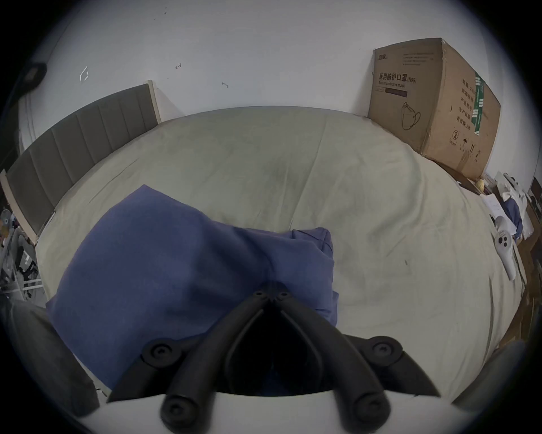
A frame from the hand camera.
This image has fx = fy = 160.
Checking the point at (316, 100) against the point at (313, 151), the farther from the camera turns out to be the point at (316, 100).
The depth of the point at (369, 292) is 4 in.
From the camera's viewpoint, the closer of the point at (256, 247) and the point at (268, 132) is the point at (256, 247).
